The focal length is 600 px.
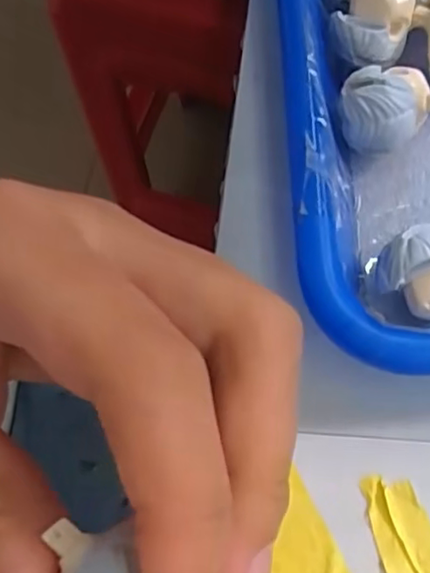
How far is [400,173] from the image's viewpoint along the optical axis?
18.1cm

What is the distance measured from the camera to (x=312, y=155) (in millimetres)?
164

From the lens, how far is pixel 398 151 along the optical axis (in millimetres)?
177

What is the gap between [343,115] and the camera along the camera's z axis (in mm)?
176

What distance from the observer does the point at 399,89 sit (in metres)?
0.167

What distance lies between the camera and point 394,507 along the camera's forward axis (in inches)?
5.97

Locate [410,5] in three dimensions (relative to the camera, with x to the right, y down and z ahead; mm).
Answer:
(60, -82, 179)

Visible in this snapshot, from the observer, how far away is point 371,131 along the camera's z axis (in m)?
0.170

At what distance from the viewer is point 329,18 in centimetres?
19.0

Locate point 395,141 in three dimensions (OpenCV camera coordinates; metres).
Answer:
(0.055, -0.042, 0.174)

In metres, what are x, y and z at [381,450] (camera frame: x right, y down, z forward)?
(0.048, 0.047, 0.159)

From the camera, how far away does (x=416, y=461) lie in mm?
156
